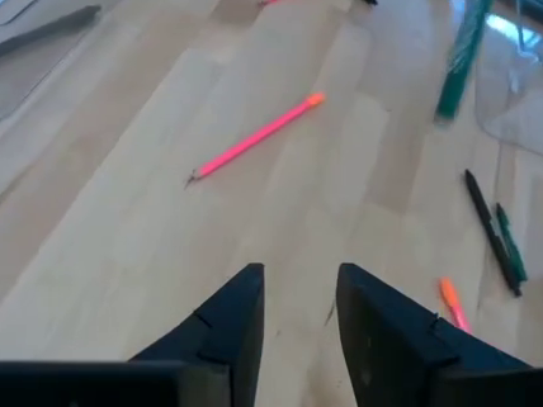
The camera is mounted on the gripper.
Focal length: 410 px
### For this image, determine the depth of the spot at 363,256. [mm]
394 millimeters

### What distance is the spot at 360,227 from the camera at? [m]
0.408 meters

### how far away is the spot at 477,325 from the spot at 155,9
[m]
0.473 meters

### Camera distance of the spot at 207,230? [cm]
36.6 centimeters

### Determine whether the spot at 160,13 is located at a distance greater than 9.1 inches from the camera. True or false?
true

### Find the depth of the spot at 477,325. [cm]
39.5 centimeters

